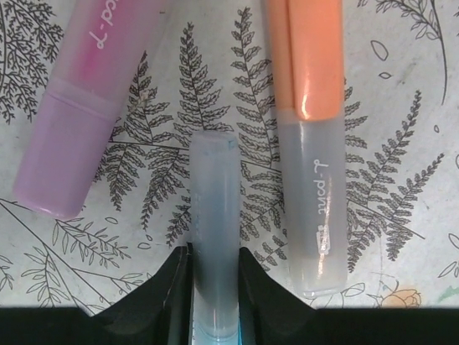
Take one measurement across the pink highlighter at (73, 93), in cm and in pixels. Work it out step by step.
True size: about 2.3 cm
Endpoints: (48, 83), (120, 113)
Size in pixels = sqrt((120 - 48)^2 + (113 - 83)^2) = 78 px
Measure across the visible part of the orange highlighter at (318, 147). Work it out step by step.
True size: about 2.2 cm
Endpoints: (279, 149), (344, 147)
Size in pixels = sqrt((344 - 279)^2 + (149 - 147)^2) = 65 px
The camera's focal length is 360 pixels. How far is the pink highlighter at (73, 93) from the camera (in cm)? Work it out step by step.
Depth = focal length * true size / size in pixels = 360 * 2.3 / 78 = 10.6 cm
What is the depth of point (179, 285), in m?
0.098
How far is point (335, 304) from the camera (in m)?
0.166
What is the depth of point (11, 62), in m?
0.122
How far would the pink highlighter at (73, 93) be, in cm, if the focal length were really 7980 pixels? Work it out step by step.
Depth = focal length * true size / size in pixels = 7980 * 2.3 / 78 = 235.3 cm
